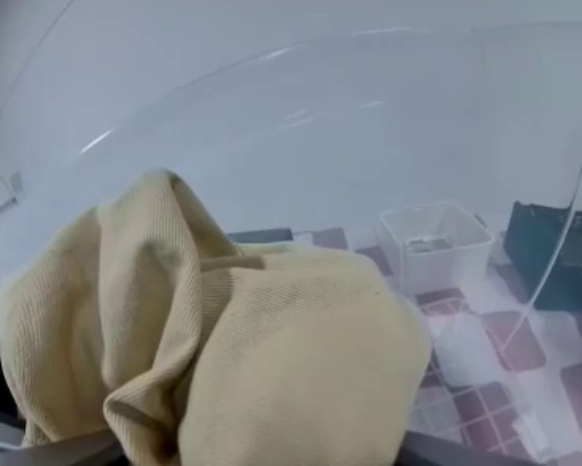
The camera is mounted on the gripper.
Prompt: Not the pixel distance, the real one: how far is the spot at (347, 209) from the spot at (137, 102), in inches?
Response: 37.2 inches.

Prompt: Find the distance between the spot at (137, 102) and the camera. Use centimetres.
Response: 89.2 centimetres.

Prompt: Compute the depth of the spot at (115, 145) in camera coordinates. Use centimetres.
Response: 95.8 centimetres.

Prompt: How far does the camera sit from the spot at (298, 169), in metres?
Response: 0.853 metres.

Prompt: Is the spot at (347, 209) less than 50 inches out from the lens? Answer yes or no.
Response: Yes.

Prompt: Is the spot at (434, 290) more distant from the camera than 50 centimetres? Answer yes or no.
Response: No.

